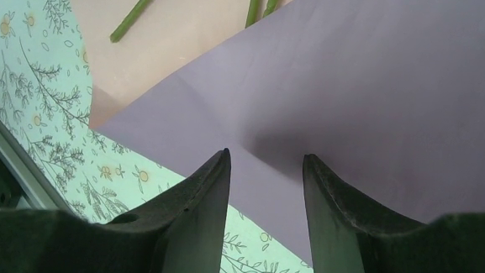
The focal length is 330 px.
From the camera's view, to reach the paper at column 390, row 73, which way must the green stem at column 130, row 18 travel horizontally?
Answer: Right.
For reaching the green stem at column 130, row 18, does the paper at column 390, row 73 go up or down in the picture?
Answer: Up.
